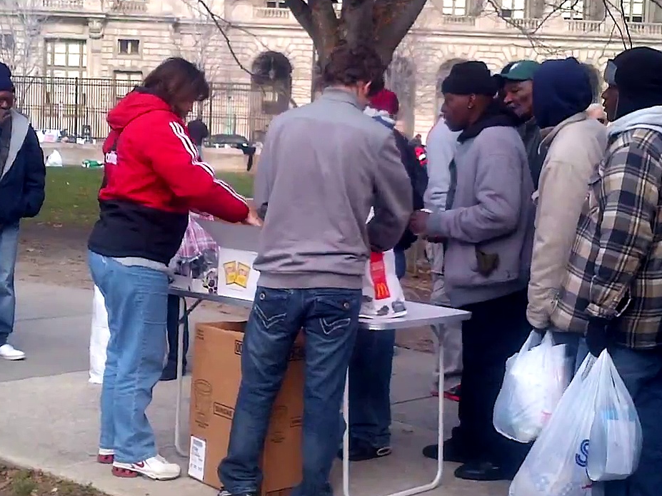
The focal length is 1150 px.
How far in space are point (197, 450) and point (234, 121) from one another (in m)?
37.1

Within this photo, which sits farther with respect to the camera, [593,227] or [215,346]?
[215,346]

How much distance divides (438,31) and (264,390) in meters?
48.0

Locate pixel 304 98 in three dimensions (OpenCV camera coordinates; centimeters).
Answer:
(-110, -626, 4801)

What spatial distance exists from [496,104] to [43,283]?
6925 mm

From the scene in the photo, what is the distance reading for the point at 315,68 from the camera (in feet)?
28.9

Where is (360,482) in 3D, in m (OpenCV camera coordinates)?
(0.14, 1.10, 5.39)

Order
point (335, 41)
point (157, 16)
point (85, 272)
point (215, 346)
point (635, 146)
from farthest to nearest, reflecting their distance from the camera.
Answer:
point (157, 16) > point (85, 272) > point (335, 41) > point (215, 346) > point (635, 146)

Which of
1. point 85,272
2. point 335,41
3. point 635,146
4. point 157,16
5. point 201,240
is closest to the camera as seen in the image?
point 635,146

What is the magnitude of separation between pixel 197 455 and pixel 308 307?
1.21 meters

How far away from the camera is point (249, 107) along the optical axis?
1653 inches

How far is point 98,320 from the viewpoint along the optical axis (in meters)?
6.94

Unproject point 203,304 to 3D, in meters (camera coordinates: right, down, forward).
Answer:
(-1.12, 0.50, 10.07)

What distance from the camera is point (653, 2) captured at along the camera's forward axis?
37.5 feet

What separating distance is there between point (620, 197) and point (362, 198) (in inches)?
38.0

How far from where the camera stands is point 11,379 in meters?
7.20

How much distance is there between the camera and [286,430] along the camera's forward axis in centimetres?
485

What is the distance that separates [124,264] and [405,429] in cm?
215

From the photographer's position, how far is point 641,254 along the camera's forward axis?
419 cm

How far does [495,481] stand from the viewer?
5446mm

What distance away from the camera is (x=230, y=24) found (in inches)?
547

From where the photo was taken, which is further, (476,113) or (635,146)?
(476,113)

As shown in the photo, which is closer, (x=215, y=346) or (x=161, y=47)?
(x=215, y=346)
